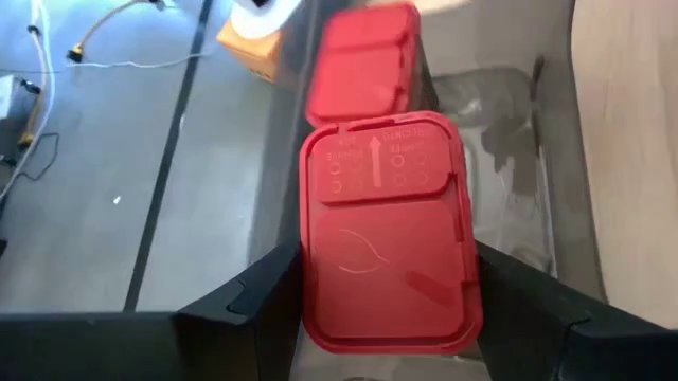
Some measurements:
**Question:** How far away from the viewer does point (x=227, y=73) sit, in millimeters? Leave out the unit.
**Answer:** 1633

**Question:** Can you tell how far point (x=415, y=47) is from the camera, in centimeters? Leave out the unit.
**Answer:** 15.4

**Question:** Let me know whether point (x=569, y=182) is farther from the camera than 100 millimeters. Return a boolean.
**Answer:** true

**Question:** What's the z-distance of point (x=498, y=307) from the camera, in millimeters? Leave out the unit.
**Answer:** 80

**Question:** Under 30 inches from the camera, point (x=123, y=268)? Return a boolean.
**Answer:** false

